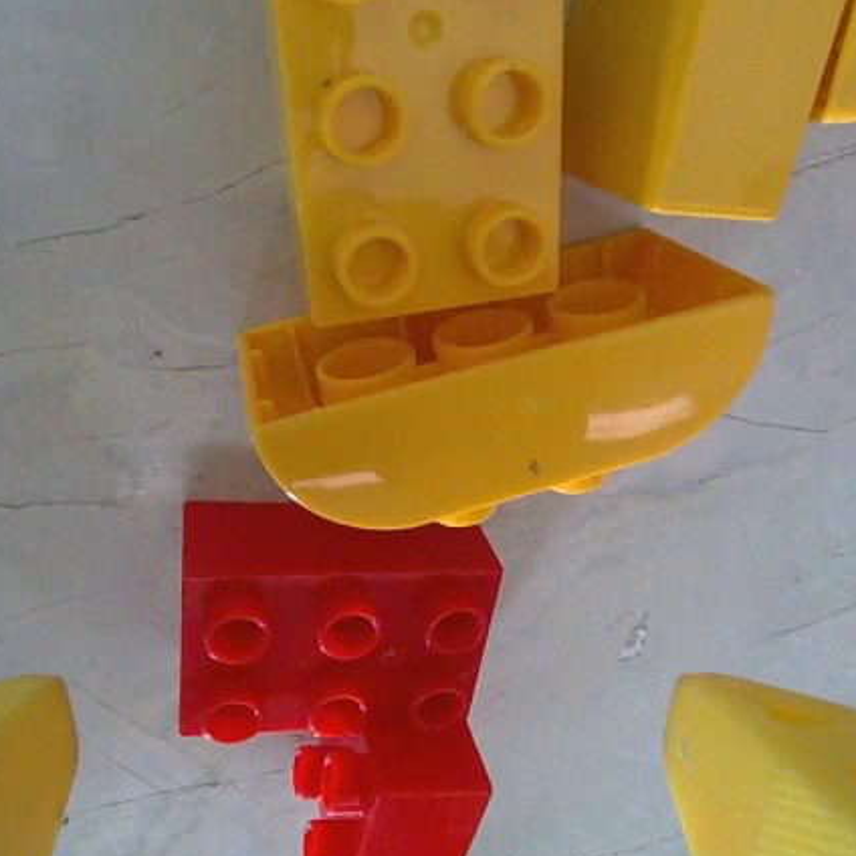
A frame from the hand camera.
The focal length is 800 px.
the small red lego at pixel (324, 626) left/right from fingers: 6 mm left
end effector to the small red lego at pixel (324, 626) axial: 21 mm
